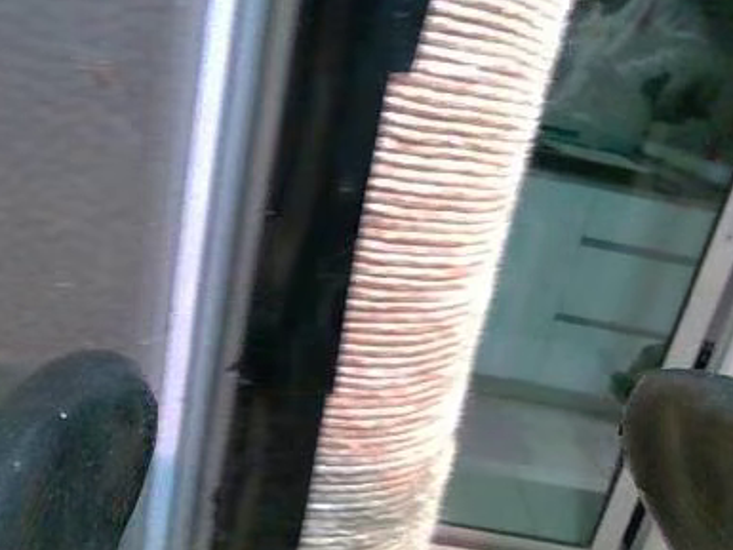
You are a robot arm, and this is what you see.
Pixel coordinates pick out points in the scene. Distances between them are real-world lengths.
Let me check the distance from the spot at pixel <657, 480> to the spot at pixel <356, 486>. approximately 4.3 cm
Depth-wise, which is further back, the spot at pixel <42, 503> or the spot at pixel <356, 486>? the spot at pixel <356, 486>
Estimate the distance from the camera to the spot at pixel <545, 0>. approximately 9.9 cm
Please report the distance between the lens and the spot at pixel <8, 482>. approximately 6.5 cm
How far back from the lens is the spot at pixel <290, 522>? approximately 11.5 cm
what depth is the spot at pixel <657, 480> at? approximately 9.5 cm
